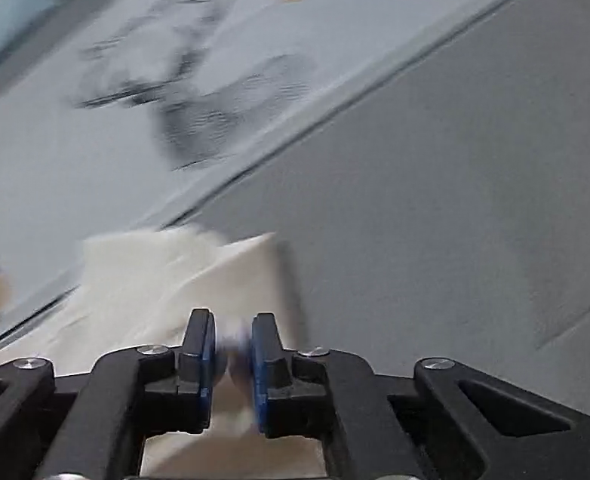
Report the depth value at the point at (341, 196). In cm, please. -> Around 33.3 centimetres.
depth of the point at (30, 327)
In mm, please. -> That's 384 millimetres.
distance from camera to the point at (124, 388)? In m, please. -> Looks like 0.084 metres.
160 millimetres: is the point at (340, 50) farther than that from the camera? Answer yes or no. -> yes
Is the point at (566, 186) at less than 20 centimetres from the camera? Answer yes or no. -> no
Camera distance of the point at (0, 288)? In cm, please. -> Close to 41.7 centimetres.
